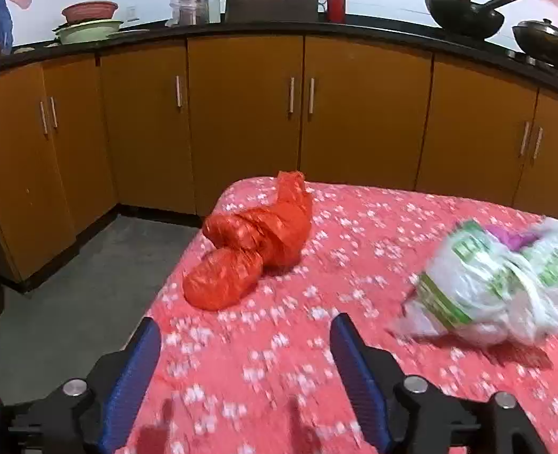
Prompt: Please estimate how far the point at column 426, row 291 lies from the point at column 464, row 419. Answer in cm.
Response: 15.3 cm

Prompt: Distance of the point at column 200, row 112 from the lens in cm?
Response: 101.2 cm

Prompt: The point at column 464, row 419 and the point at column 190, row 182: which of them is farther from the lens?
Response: The point at column 190, row 182

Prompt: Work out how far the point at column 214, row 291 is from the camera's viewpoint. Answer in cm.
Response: 23.0 cm

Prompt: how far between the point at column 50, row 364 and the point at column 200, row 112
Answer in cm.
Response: 90.0 cm

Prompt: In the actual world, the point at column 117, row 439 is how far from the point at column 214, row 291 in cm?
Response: 16.9 cm

